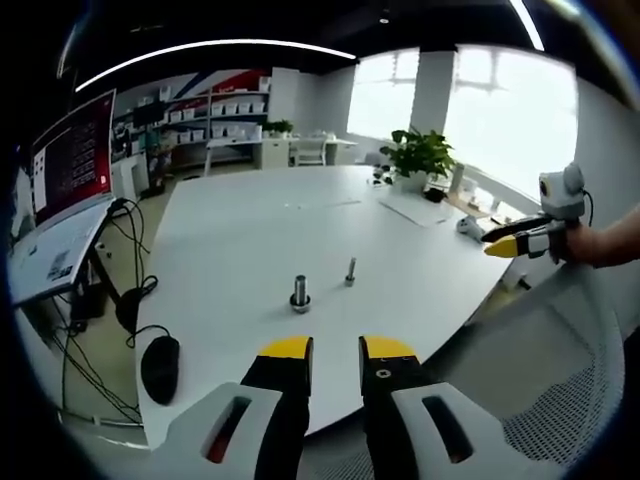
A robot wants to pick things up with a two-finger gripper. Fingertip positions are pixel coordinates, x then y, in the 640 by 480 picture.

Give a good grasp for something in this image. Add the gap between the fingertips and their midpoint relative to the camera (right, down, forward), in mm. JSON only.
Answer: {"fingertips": [[288, 292], [312, 293]], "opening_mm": 40, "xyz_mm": [-50, 83, 336]}

